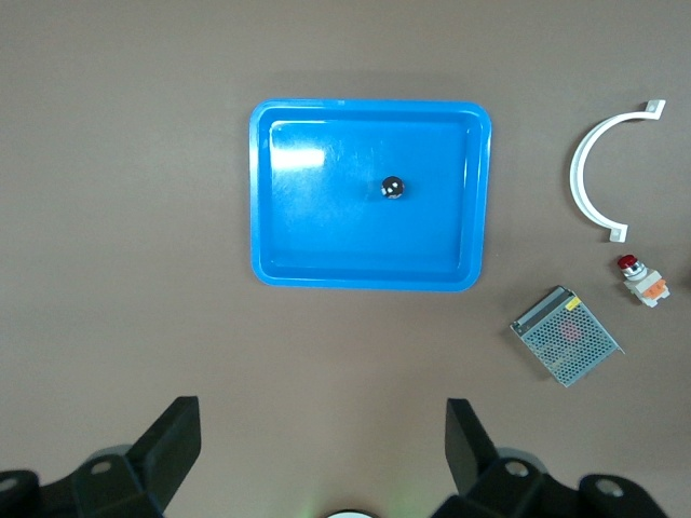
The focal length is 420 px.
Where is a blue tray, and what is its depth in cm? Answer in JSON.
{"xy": [313, 248], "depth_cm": 63.1}
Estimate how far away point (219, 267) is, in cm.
64.1
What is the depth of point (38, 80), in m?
0.602
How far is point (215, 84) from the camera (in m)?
0.595
